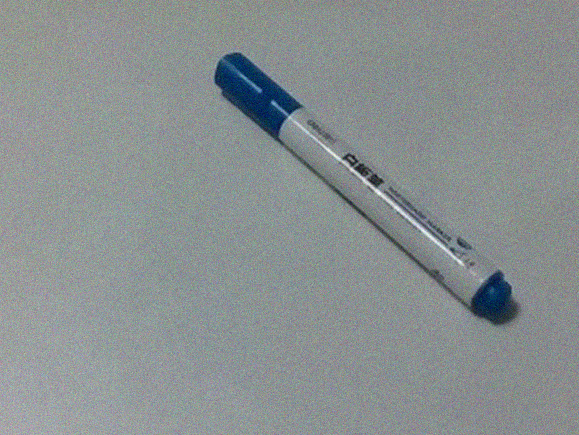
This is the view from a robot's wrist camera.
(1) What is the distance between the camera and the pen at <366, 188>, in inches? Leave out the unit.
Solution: 15.1
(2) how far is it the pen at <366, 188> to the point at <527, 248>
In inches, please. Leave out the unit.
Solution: 2.4
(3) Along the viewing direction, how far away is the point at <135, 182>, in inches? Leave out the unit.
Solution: 15.7
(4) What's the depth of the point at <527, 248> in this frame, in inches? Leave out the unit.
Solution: 15.3
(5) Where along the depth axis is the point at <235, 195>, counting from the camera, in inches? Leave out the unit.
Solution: 15.6
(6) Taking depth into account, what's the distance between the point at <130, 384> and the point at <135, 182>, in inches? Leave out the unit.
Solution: 3.1
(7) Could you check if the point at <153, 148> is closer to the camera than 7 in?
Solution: no
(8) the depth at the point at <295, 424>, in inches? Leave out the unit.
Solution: 13.8
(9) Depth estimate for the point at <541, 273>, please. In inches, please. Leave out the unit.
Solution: 15.1
